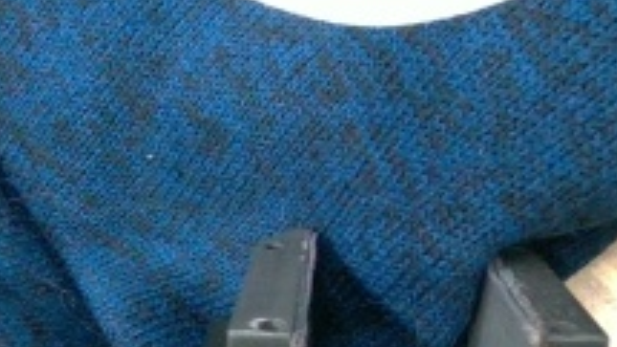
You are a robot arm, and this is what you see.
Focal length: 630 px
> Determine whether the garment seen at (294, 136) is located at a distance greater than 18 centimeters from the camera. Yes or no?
no
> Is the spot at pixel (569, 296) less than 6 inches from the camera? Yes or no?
yes
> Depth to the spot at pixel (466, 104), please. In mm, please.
around 82 millimeters
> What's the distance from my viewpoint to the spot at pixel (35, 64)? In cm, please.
around 9.9 centimeters
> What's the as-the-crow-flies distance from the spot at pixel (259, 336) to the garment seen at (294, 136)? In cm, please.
around 3.3 centimeters
